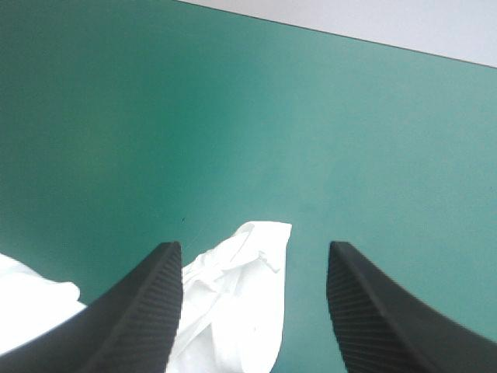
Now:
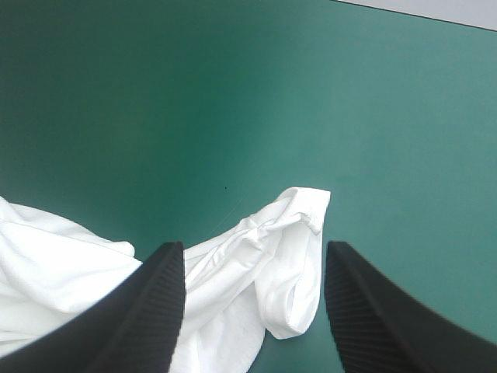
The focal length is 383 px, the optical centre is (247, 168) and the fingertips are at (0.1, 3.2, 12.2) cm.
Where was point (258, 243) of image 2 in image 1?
[213, 284]
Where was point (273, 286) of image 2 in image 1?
[231, 329]
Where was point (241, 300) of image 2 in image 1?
[197, 343]
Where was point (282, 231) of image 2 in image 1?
[241, 267]
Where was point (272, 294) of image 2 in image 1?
[230, 338]
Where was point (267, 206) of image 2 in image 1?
[224, 241]
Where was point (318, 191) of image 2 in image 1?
[278, 225]
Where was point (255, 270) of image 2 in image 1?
[211, 311]
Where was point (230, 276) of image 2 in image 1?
[185, 319]
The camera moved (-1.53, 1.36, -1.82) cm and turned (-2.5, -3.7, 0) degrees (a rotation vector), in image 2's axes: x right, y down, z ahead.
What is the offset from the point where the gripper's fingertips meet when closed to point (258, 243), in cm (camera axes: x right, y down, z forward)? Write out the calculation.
Same point in image 1: (213, 284)
Lens distortion: small
Without the rotation = (213, 284) rotated by (2.5, 3.7, 0) degrees = (238, 266)
Disparity in y = 266 - 243 = 23 px
Pixels from centre = 266 - 168 = 98 px
Depth = (focal length * move down - pixels from centre * move ahead) / disparity = (383 * 1.36 - 98 * (-1.82)) / 23 = (520.88 - (-178.36)) / 23 = 699.24 / 23 = 30.4 cm
Right of the camera = (x - centre x) * depth / focal length = (258 - 247) * 30.4 / 383 = 0.9 cm
Down from the camera = (y - centre y) * depth / focal length = (243 - 168) * 30.4 / 383 = 6.0 cm
Offset = (right, down, depth) - fingertips = (0.9, 6.0, 30.4) - (0.1, 3.2, 12.2) = (0.8, 2.8, 18.2) cm
Between the fingers? no
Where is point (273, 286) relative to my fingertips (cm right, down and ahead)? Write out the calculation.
Same point in image 1: (231, 329)
Lens distortion: small
Without the rotation = (231, 329) rotated by (2.5, 3.7, 0) degrees = (256, 310)
Disparity in y = 310 - 286 = 24 px
Pixels from centre = 310 - 168 = 142 px
Depth = (focal length * move down - pixels from centre * move ahead) / disparity = (383 * 1.36 - 142 * (-1.82)) / 24 = (520.88 - (-258.44)) / 24 = 779.32 / 24 = 32.5 cm
Right of the camera = (x - centre x) * depth / focal length = (273 - 247) * 32.5 / 383 = 2.2 cm
Down from the camera = (y - centre y) * depth / focal length = (286 - 168) * 32.5 / 383 = 10.0 cm
Offset = (right, down, depth) - fingertips = (2.2, 10.0, 32.5) - (0.1, 3.2, 12.2) = (2.1, 6.8, 20.3) cm
Between the fingers? no
